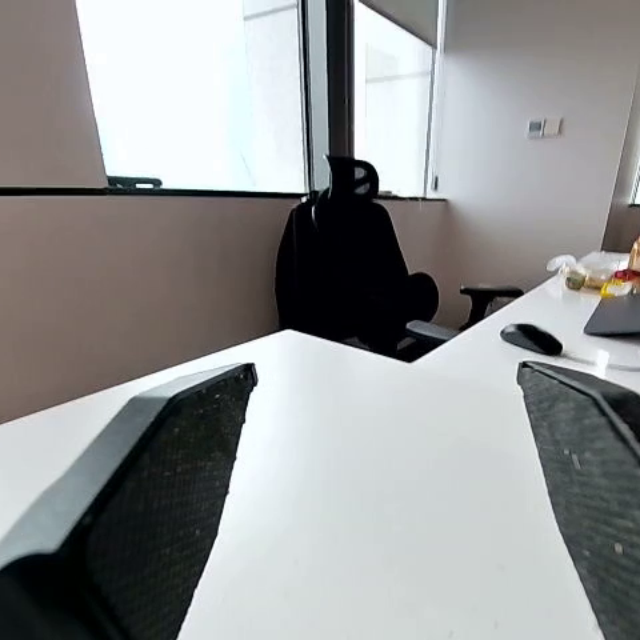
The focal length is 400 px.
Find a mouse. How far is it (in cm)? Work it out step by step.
Location: (535, 338)
Edges: (503, 329), (561, 347)
Size in the image = √((561 − 503)² + (347 − 329)²) = 61 px
Actual size ≈ 9.4 cm
Distance from the camera = focal length × actual size ÷ size in the image = 400 × 9.4 ÷ 61 = 61.6 cm
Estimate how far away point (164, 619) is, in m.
0.062
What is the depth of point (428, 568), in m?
0.267
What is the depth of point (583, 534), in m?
0.070
